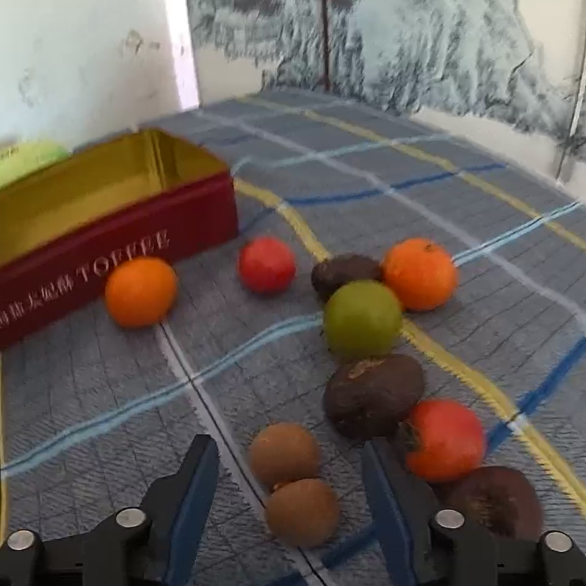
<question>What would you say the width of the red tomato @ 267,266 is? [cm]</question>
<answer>The red tomato @ 267,266: about 3.1 centimetres.</answer>
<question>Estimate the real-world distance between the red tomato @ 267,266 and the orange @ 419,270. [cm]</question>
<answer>It's about 7.9 centimetres.</answer>
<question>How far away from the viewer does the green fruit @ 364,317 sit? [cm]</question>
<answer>Roughly 15.9 centimetres from the viewpoint.</answer>
